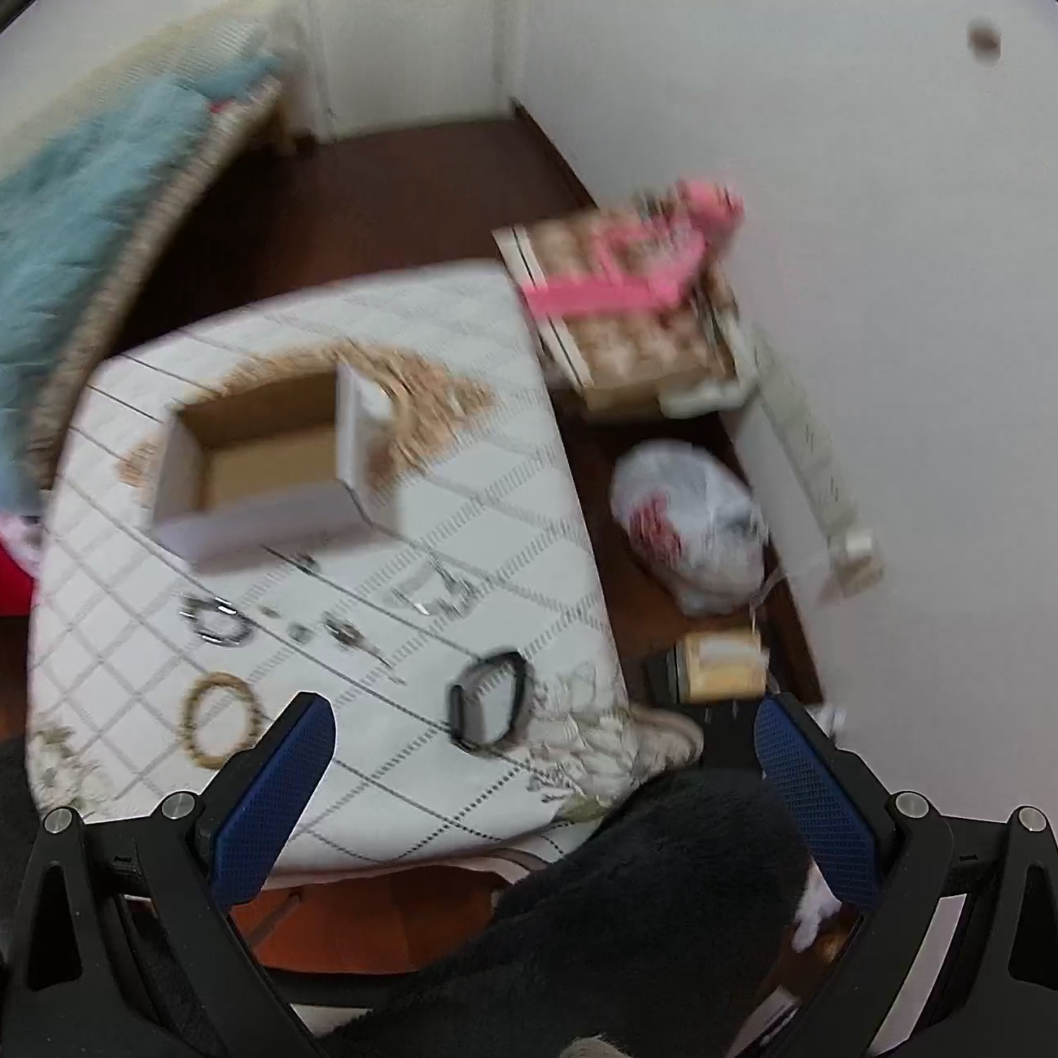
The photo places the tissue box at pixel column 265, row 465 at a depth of 0.392 m.
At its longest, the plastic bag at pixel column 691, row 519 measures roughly 0.325 m.
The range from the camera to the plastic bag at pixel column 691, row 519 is 0.703 m.
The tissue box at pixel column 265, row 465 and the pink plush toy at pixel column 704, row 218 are 0.745 m apart.
